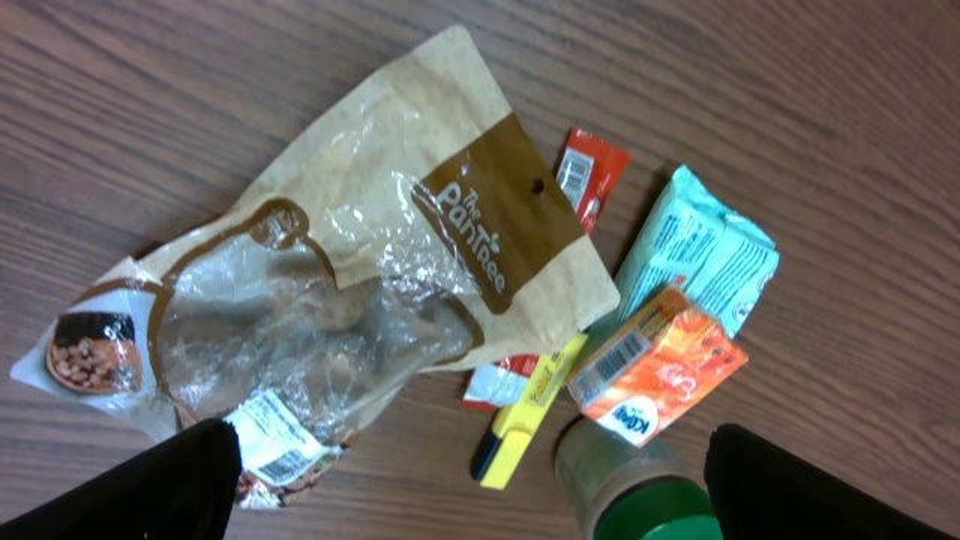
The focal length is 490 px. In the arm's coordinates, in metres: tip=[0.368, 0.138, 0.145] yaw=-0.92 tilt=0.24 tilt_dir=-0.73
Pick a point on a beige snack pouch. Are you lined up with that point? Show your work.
Beige snack pouch: pixel (384, 264)
Where the gripper would land: (409, 243)
Gap right in the picture ~ -0.011 m
Gap up in the picture ~ -0.009 m
Picture right, in the arm's axes = (cos(yaw), sin(yaw)) = (cos(-0.92), sin(-0.92)) = (0.606, -0.796)
Picture up, in the arm's axes = (-sin(yaw), cos(yaw)) = (0.796, 0.606)
Move = gap right * picture right + gap up * picture up = -0.011 * (0.606, -0.796) + (-0.009) * (0.796, 0.606) = (-0.014, 0.003) m
Target = tip + move = (0.368, 0.138) + (-0.014, 0.003) = (0.354, 0.141) m
Length of the move = sqrt((-0.014)**2 + 0.003**2) = 0.014 m
Lined up (within 0.02 m)? 0.014 < 0.02, so yes
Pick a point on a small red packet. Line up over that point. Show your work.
Small red packet: pixel (594, 162)
Where the gripper would land: (409, 243)
Gap right in the picture ~ 0.091 m
Gap up in the picture ~ 0.029 m
Picture right, in the arm's axes = (cos(yaw), sin(yaw)) = (cos(-0.92), sin(-0.92)) = (0.606, -0.796)
Picture up, in the arm's axes = (-sin(yaw), cos(yaw)) = (0.796, 0.606)
Move = gap right * picture right + gap up * picture up = 0.091 * (0.606, -0.796) + 0.029 * (0.796, 0.606) = (0.078, -0.055) m
Target = tip + move = (0.368, 0.138) + (0.078, -0.055) = (0.446, 0.083) m
Length of the move = sqrt(0.078**2 + (-0.055)**2) = 0.095 m
Already lined up (within 0.02 m)? 0.095 >= 0.02, so no
